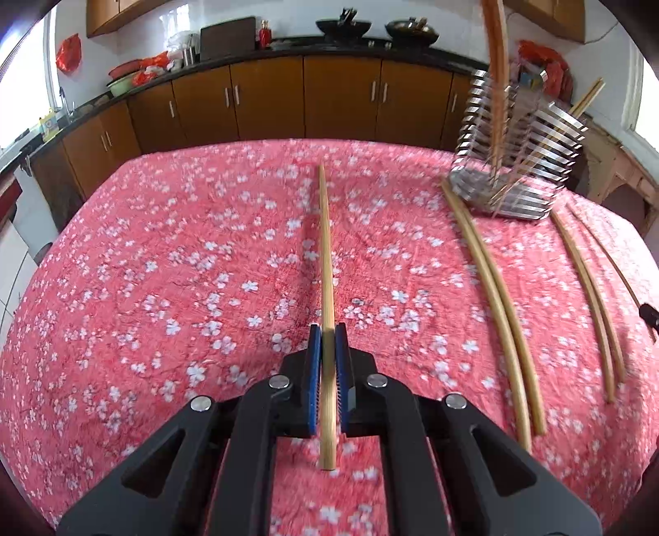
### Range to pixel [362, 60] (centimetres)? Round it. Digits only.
89

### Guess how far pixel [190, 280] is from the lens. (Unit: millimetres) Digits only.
157

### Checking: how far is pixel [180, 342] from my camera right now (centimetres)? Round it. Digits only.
13

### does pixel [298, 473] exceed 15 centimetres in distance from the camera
nope

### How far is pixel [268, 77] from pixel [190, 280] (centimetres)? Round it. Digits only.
126

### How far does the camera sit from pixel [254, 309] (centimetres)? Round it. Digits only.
15

